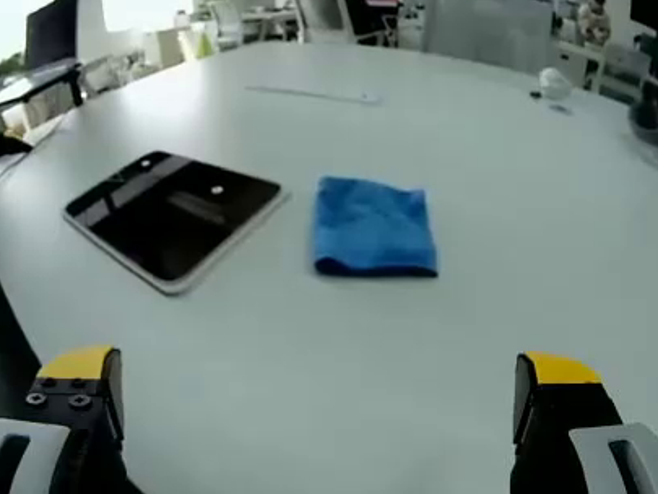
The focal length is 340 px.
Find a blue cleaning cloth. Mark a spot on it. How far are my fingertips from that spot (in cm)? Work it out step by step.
Where the fingertips would meet: at (334, 343), depth ~ 12.8 cm
Blue cleaning cloth: at (371, 226), depth ~ 27.3 cm
Forward = object depth - fingertip depth = 27.3 - 12.8 = 14.5 cm
Right of the fingertips ~ 4.1 cm
Down from the fingertips ~ -3.7 cm
Total distance = sqrt(forward**2 + right**2 + down**2) = sqrt(14.5**2 + 4.1**2 + (-3.7)**2) = 15.5 cm
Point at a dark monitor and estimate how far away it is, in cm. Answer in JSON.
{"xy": [52, 23], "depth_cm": 75.6}
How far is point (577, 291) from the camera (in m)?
0.209
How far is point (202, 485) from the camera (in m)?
0.126
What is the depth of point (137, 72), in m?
4.291
